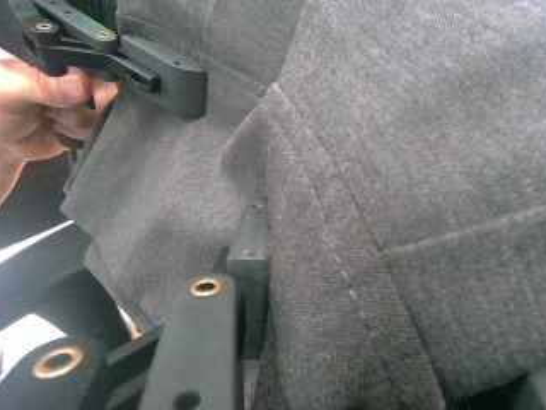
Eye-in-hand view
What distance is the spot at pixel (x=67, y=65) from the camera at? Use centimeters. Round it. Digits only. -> 16
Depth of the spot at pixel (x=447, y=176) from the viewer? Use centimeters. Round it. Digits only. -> 6
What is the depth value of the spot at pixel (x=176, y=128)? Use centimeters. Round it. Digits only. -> 17
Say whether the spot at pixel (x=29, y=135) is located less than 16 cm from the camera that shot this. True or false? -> false
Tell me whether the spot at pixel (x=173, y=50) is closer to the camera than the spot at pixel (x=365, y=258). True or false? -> false
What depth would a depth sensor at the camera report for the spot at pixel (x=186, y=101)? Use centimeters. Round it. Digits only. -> 16
